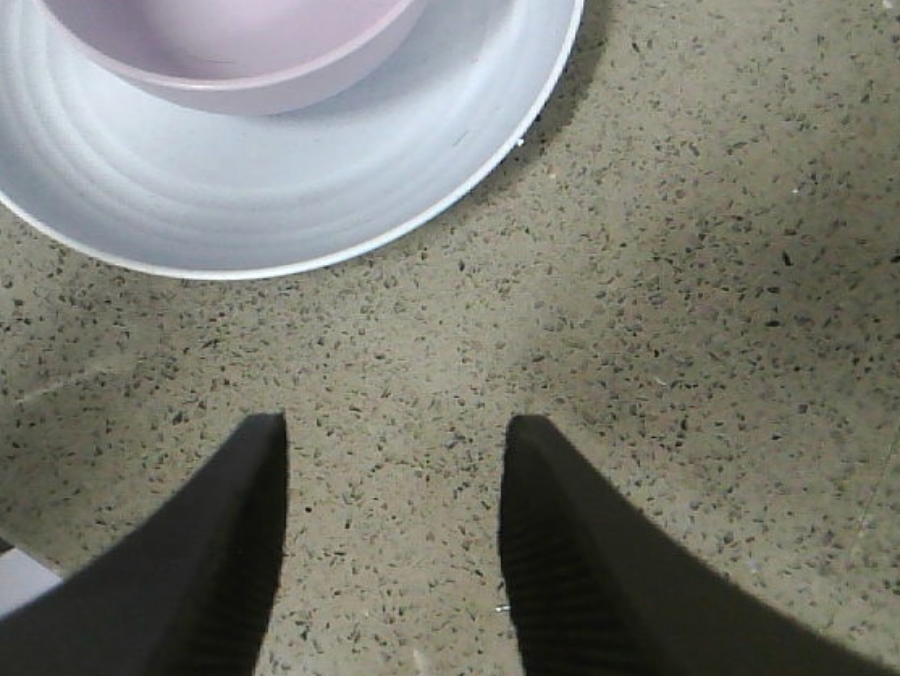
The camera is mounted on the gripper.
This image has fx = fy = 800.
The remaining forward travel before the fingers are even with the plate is 16 cm.
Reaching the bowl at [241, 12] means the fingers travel 5 cm left, 6 cm up and 20 cm forward.
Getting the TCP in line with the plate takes 8 cm left and 0 cm up.
